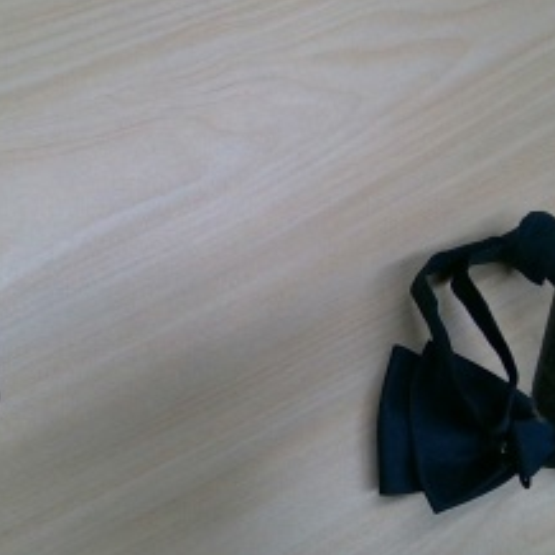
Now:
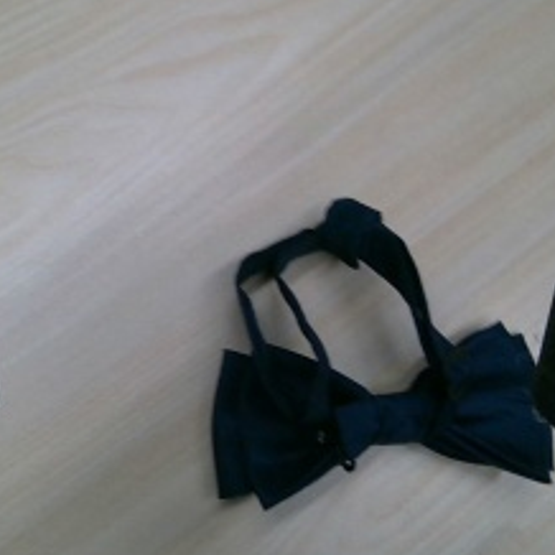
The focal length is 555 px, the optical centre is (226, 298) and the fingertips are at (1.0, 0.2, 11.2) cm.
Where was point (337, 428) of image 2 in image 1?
[515, 442]
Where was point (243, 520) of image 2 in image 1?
[398, 520]
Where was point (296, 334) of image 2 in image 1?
[470, 338]
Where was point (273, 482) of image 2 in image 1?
[447, 486]
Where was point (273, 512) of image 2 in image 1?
[437, 517]
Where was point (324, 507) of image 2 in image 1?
[479, 520]
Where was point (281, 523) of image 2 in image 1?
[435, 529]
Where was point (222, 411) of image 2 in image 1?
[389, 406]
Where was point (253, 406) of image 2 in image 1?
[425, 405]
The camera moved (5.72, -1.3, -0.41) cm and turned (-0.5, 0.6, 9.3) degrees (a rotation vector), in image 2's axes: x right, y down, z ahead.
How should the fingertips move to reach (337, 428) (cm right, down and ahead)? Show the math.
Match in image 1: (515, 442)
Lens distortion: small
With the camera's turn undone = (515, 442) rotated by (0.5, -0.6, -9.3) degrees = (526, 388)
Disparity in x = 526 - 337 = 189 px
Pixels from centre = 526 - 226 = 300 px
Depth = (focal length · move right - pixels from centre · move ahead) / disparity = (555 · 5.72 - 300 · (-0.41)) / 189 = (3174.6 - (-123)) / 189 = 3297.6 / 189 = 17.4 cm
Right of the camera = (x - centre x) · depth / focal length = (337 - 226) · 17.4 / 555 = 3.5 cm
Down from the camera = (y - centre y) · depth / focal length = (428 - 298) · 17.4 / 555 = 4.1 cm
Offset = (right, down, depth) - fingertips = (3.5, 4.1, 17.4) - (1.0, 0.2, 11.2) = (2.5, 3.9, 6.2) cm
Between the fingers? no
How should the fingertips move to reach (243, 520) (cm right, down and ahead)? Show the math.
Match in image 1: (398, 520)
Lens distortion: small
With the camera's turn undone = (398, 520) rotated by (0.5, -0.6, -9.3) degrees = (424, 484)
Disparity in x = 424 - 243 = 181 px
Pixels from centre = 424 - 226 = 198 px
Depth = (focal length · move right - pixels from centre · move ahead) / disparity = (555 · 5.72 - 198 · (-0.41)) / 181 = (3174.6 - (-81.18)) / 181 = 3255.78 / 181 = 18.0 cm
Right of the camera = (x - centre x) · depth / focal length = (243 - 226) · 18.0 / 555 = 0.6 cm
Down from the camera = (y - centre y) · depth / focal length = (520 - 298) · 18.0 / 555 = 7.2 cm
Offset = (right, down, depth) - fingertips = (0.6, 7.2, 18.0) - (1.0, 0.2, 11.2) = (-0.4, 7.0, 6.8) cm
Between the fingers? no
